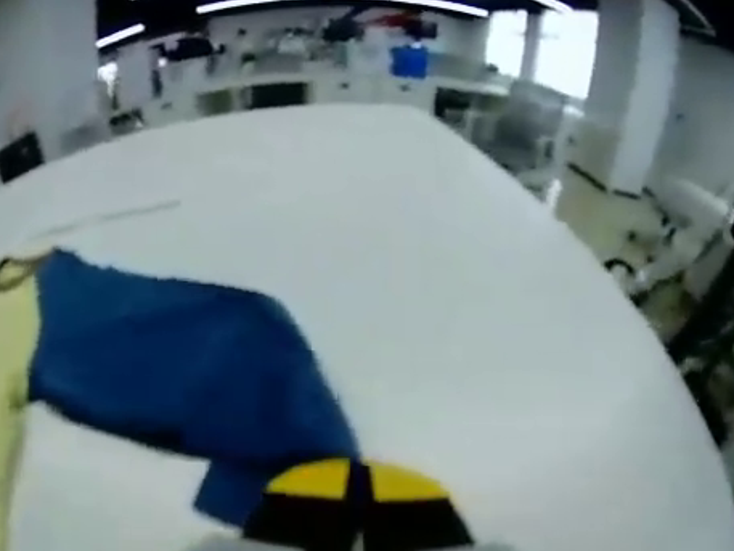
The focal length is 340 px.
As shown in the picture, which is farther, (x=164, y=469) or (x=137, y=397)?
(x=137, y=397)

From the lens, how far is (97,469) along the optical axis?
0.112 metres

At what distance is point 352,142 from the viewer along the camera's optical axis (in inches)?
21.40

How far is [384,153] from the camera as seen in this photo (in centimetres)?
49.9

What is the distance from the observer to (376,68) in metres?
2.006

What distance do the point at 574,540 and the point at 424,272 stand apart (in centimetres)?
20.9

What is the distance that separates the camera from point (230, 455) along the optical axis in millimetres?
129

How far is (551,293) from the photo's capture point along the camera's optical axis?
24.6cm

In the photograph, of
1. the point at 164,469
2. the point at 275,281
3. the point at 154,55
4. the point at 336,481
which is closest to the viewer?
the point at 336,481

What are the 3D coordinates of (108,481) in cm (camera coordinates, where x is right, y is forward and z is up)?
(-13.1, 10.9, -10.1)

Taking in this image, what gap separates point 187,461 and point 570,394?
21.7 centimetres

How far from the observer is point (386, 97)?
2.016 metres

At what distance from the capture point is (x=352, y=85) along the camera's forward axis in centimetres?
195.4

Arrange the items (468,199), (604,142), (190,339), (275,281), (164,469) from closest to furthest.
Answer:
(164,469) → (190,339) → (275,281) → (468,199) → (604,142)

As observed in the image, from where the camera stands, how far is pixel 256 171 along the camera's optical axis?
0.433 m

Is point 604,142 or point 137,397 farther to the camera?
point 604,142

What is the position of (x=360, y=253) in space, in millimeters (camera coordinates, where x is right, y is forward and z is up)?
(-5, 274, 18)

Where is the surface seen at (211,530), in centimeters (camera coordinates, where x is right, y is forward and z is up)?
(-6.7, 10.3, -10.9)

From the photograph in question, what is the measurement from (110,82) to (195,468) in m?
2.775

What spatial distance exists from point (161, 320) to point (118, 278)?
3.68 inches

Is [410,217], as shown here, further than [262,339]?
Yes

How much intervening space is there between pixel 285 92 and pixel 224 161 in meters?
2.826

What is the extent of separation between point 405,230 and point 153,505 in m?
0.283
